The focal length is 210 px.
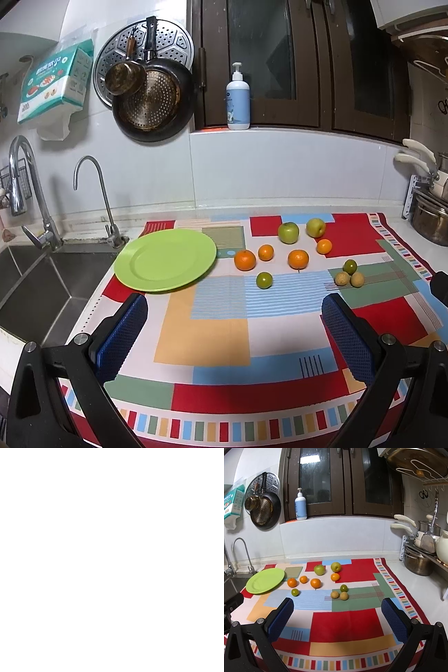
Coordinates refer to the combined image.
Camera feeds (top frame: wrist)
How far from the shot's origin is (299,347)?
235 mm

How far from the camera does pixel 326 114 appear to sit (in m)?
0.521

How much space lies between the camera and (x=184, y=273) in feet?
1.270

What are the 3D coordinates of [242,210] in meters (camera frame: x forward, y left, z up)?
(0.578, -0.051, 0.037)

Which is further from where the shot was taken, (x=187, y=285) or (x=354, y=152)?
(x=354, y=152)

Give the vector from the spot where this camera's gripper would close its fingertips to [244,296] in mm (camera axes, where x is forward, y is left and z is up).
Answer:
(206, -26, -80)

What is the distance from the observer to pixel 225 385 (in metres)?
0.198

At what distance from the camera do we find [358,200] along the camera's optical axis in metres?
0.565

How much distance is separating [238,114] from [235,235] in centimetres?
31.0

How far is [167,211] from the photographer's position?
1.920 ft

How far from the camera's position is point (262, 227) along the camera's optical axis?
53.8 cm

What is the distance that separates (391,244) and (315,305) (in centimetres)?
33.2

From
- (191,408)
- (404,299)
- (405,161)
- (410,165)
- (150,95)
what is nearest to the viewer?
(191,408)

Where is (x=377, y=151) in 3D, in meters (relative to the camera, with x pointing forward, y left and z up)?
(0.493, -0.462, 0.231)

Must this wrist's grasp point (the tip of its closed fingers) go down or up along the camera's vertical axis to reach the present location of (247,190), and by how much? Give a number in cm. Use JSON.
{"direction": "up", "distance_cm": 13.3}

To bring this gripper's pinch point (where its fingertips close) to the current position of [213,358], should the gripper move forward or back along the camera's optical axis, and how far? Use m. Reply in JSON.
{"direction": "forward", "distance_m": 0.104}

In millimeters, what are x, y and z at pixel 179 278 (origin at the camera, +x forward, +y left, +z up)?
(367, 80, -97)

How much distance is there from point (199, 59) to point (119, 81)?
0.772ft

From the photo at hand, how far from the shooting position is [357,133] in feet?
1.757

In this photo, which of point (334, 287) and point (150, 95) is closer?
point (334, 287)

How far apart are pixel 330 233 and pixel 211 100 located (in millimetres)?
486

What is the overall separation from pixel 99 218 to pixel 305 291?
0.620 m

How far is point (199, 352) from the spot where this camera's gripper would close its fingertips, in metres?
0.176

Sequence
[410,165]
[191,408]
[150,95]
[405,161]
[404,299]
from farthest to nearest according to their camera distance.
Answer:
[410,165], [405,161], [150,95], [404,299], [191,408]

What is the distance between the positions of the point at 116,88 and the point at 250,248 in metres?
0.483

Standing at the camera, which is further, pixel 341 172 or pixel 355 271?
pixel 341 172

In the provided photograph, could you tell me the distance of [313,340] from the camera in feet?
0.794
